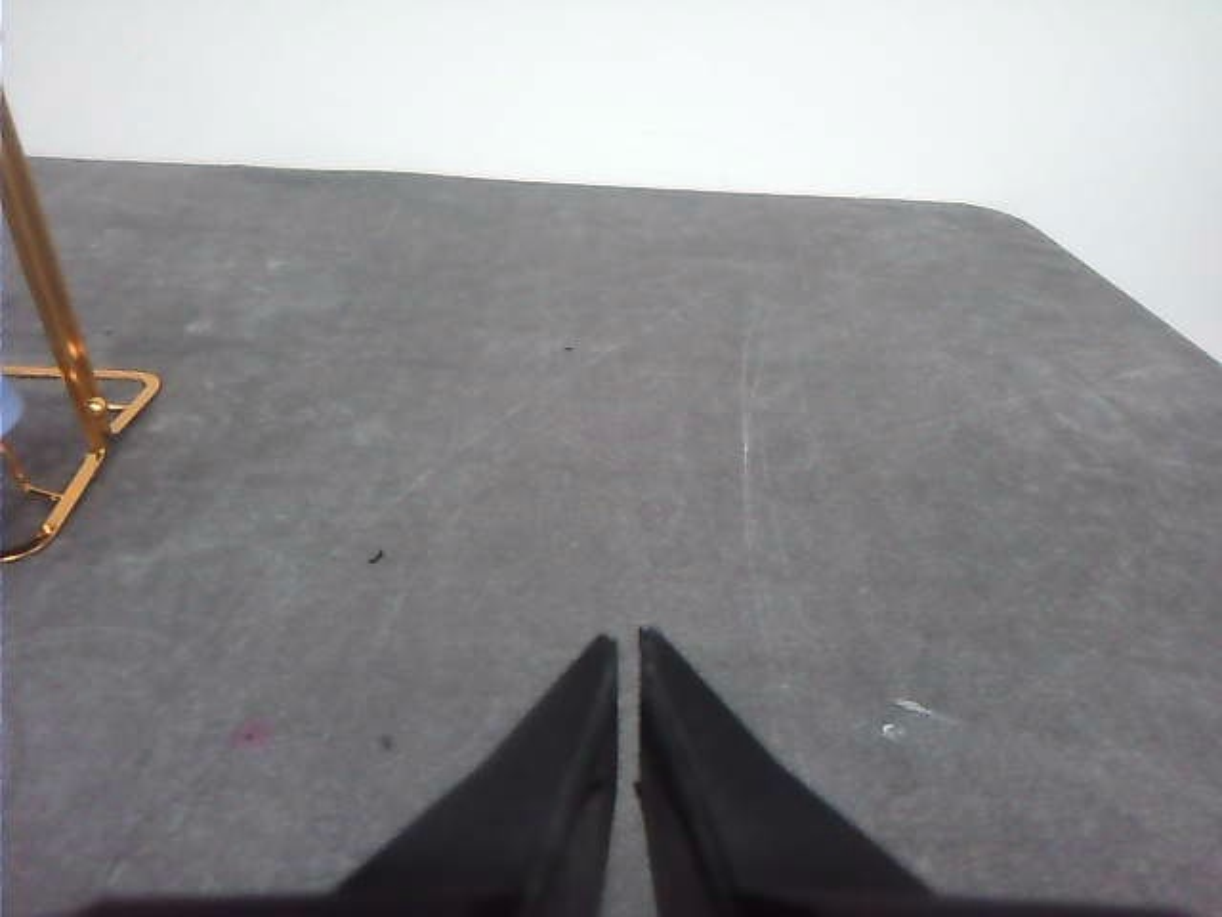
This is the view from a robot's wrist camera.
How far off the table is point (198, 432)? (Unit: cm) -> 0.0
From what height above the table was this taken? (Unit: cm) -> 20.6
